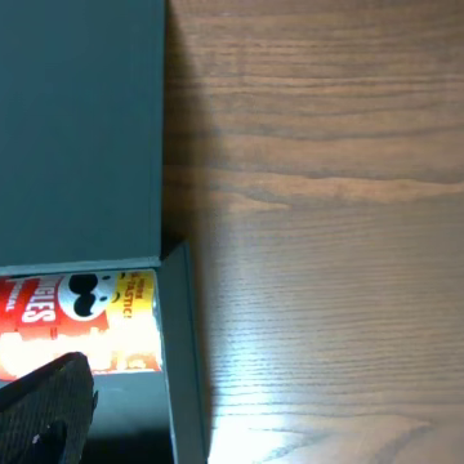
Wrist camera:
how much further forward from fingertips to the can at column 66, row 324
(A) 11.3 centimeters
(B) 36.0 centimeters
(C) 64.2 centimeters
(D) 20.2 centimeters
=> (A) 11.3 centimeters
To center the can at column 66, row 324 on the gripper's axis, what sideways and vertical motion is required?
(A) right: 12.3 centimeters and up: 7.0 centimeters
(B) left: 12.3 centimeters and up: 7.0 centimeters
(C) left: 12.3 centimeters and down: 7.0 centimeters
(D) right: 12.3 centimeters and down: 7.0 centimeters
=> (C) left: 12.3 centimeters and down: 7.0 centimeters
